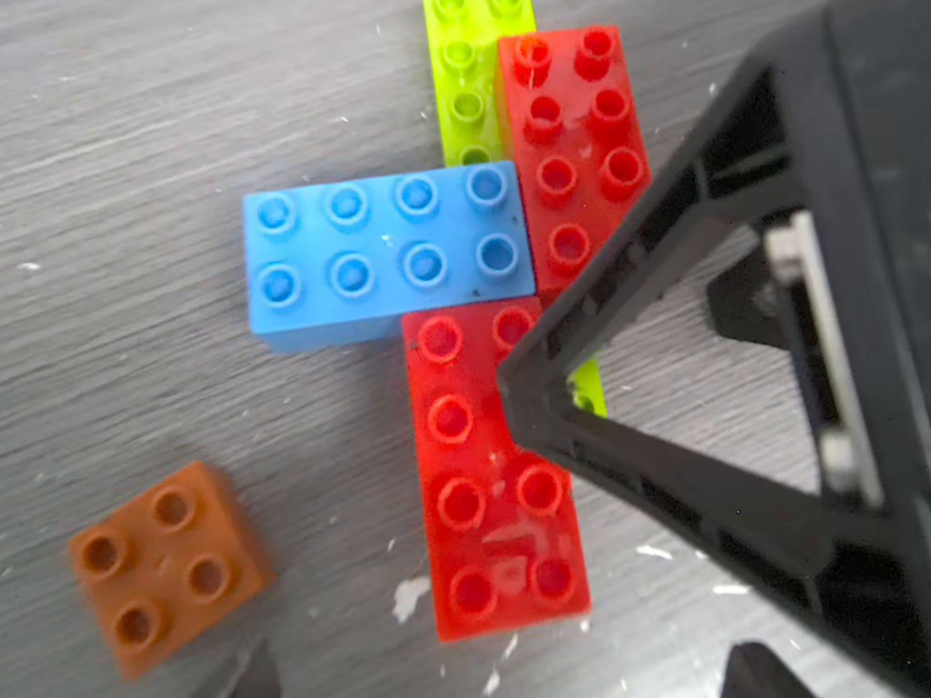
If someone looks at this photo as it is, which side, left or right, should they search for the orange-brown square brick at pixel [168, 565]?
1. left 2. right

1. left

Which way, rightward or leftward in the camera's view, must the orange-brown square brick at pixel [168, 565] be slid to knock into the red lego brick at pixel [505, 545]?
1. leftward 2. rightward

2. rightward

